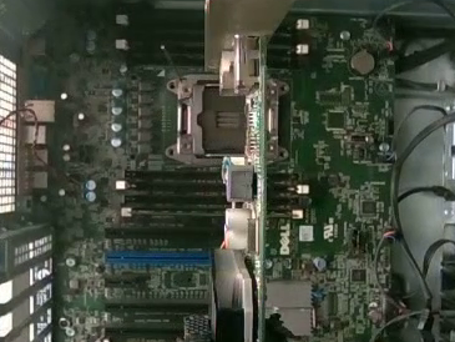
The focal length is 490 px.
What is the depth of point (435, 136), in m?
0.432
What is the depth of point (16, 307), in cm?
32.9
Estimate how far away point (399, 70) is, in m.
0.431
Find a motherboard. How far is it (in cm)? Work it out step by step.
Position in the image: (143, 140)
Opposite edges: (33, 192), (388, 192)
Size in the image = 388 - 33 = 355 px
True size ~ 29.8 cm
Depth = focal length * true size / size in the image = 490 * 29.8 / 355 = 41.1 cm
